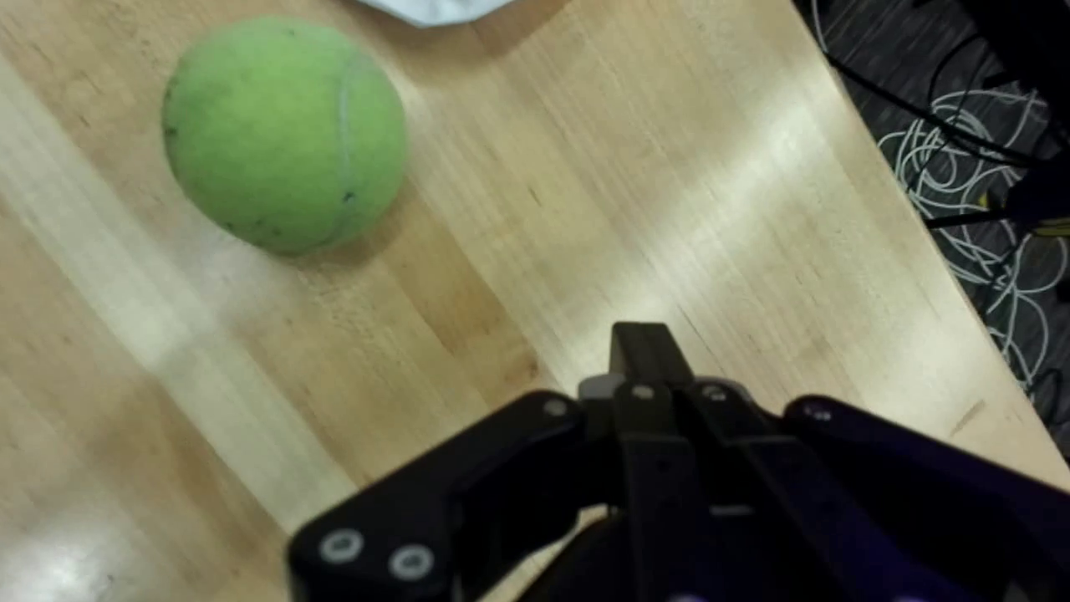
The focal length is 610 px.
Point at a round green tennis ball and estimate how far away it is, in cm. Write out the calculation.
Position in the image: (284, 115)
Edge pixels: (212, 220), (354, 47)
Span in the image = √((354 - 212)² + (220 - 47)²) = 224 px
Physical span ≈ 6.0 cm
Distance from the camera = focal length · physical span / span in the image = 610 · 6.0 / 224 = 16.3 cm
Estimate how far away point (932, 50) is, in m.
1.59
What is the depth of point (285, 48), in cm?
15.3
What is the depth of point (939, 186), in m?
1.58
